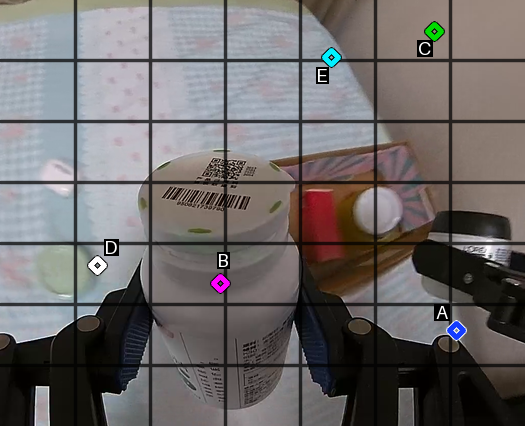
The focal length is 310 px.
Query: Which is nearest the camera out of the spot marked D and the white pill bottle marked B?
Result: white pill bottle marked B
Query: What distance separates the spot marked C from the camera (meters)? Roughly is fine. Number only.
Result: 0.58
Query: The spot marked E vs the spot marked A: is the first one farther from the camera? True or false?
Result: True
